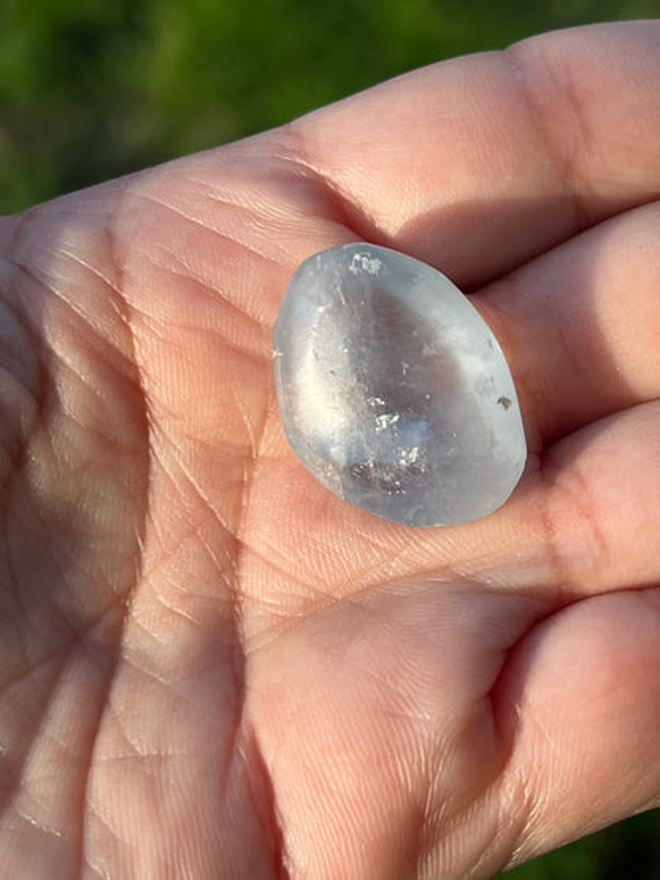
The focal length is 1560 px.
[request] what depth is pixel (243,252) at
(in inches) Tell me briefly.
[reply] Roughly 6.5 inches.
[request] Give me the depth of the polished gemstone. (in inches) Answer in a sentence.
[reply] Its depth is about 6.0 inches.
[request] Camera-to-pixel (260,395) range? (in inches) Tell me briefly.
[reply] 6.3 inches from the camera.
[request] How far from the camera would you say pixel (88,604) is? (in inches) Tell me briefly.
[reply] Close to 5.8 inches.
